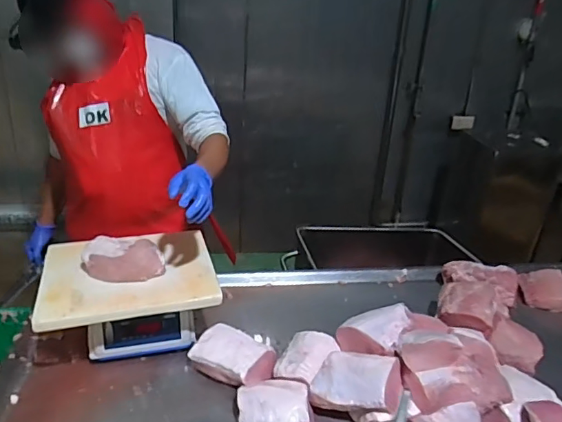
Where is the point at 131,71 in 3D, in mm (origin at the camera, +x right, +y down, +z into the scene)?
(-419, -391, 1364)

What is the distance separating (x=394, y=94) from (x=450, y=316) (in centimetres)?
181.5

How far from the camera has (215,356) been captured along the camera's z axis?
41.24 inches

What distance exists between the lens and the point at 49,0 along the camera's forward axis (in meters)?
1.264

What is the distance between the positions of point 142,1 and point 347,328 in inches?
68.11

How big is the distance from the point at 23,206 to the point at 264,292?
144.4cm

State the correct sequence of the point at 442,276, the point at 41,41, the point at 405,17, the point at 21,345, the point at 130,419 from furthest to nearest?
1. the point at 405,17
2. the point at 442,276
3. the point at 41,41
4. the point at 21,345
5. the point at 130,419

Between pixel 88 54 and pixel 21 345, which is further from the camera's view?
pixel 88 54

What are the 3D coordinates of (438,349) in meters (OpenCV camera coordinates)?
(0.311, 0.274, 0.961)

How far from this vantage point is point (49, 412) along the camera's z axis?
0.955 m

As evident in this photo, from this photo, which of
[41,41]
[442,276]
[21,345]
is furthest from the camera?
[442,276]

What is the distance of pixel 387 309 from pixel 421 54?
197.1cm

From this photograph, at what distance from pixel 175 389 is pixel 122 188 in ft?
1.942

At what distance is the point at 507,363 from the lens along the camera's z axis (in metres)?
1.135

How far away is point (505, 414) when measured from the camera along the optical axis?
957 mm

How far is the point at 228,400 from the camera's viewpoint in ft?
3.244

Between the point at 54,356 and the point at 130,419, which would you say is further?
the point at 54,356

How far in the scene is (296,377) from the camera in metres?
1.009

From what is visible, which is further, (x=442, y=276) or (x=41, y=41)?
(x=442, y=276)

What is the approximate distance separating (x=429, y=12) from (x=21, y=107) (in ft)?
6.895

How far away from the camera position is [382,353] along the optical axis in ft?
3.343

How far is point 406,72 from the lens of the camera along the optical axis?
2.702 m

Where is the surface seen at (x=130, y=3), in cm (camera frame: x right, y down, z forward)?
(-64.6, -88.9, 208.8)
